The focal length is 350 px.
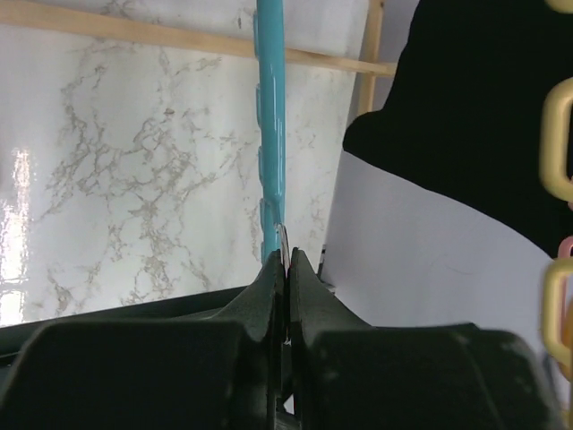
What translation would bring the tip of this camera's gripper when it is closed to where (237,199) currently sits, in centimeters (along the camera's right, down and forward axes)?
(-7.5, -4.3, 34.9)

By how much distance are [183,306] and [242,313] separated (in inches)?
16.73

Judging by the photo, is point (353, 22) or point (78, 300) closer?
point (78, 300)

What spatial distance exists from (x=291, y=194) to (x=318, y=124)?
0.129 meters

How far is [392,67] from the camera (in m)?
0.633

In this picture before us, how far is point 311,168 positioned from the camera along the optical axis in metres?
0.607

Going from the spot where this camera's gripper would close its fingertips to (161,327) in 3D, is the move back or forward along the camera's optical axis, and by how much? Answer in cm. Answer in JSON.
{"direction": "back", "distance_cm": 11.4}

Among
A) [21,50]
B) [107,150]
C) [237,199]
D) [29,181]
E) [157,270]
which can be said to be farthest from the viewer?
[237,199]

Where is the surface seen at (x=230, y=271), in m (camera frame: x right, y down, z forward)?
(-0.090, 0.082, 0.520)

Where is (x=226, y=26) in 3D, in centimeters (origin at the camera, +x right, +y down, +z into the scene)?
(-8.0, -23.1, 42.5)

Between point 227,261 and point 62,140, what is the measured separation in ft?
0.857

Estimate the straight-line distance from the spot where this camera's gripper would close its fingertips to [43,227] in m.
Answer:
0.293

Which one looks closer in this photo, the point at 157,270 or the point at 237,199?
the point at 157,270

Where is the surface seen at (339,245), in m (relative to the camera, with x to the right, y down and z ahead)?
(0.102, 0.060, 0.742)

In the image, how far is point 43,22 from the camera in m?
0.294

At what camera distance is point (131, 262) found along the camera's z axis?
400mm

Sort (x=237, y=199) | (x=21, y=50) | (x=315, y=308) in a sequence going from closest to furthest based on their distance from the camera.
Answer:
(x=315, y=308), (x=21, y=50), (x=237, y=199)

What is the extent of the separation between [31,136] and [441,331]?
37.4 cm

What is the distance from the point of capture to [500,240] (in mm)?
549

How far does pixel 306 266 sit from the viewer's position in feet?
0.406

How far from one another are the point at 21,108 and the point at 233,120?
230 mm

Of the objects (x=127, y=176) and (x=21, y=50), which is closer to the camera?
(x=21, y=50)

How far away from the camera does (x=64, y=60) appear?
31.1 cm

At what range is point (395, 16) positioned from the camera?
627mm

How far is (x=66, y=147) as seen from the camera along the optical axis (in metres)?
0.327

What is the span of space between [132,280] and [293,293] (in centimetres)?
36.3

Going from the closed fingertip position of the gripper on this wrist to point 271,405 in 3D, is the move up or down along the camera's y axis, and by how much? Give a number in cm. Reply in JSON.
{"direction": "down", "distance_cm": 1.7}
